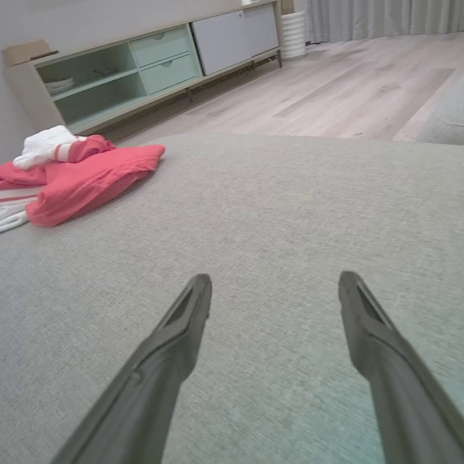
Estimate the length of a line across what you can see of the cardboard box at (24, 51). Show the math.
Physical size ~ 22.7 cm
Edge pixels: (3, 58), (48, 45)
Size in the image = sqrt((48 - 3)**2 + (58 - 45)**2) = 47 px
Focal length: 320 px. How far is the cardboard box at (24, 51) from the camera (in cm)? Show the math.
Distance = focal length * physical size / size in the image = 320 * 22.7 / 47 = 154.6 cm
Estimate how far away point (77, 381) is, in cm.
17.1
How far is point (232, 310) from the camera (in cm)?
17.9
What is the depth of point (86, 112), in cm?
176.6
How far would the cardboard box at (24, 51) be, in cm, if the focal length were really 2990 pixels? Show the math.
Distance = focal length * physical size / size in the image = 2990 * 22.7 / 47 = 1444.1 cm
